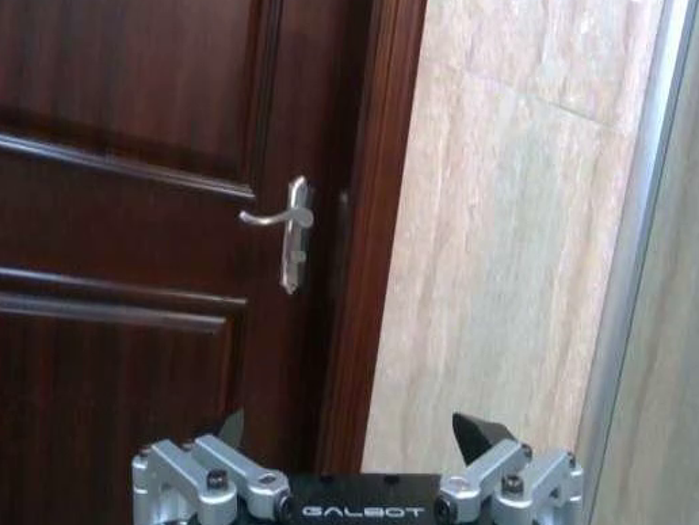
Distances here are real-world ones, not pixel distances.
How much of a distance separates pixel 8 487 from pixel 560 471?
766mm

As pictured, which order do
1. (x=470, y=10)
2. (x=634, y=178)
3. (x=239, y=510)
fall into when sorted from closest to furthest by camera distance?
1. (x=239, y=510)
2. (x=470, y=10)
3. (x=634, y=178)

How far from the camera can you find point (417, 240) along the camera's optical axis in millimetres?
715

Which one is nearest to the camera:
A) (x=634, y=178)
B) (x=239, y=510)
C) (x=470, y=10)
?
(x=239, y=510)

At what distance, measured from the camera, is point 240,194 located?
2.280ft

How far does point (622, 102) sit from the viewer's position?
840mm

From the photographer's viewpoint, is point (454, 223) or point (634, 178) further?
point (634, 178)

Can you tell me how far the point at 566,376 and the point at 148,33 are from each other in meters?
0.850

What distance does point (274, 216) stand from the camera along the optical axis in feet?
2.354

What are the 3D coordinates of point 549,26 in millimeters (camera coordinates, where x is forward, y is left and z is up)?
(760, -333, 295)

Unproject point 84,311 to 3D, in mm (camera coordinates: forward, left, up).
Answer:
(629, 389, -54)

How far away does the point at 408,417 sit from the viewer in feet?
2.452

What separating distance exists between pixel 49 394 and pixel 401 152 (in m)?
0.585

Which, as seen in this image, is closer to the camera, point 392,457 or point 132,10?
point 132,10

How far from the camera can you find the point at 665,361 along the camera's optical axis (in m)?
0.946

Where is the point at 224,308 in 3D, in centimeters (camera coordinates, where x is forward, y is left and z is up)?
(70.6, 20.2, -5.6)

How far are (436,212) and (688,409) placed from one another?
2.353 feet

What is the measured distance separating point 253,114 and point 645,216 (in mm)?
726

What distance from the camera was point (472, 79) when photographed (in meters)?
0.718

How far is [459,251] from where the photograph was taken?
2.446 ft

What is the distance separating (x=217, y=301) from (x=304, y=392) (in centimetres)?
18.9

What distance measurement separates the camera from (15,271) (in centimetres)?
59.1
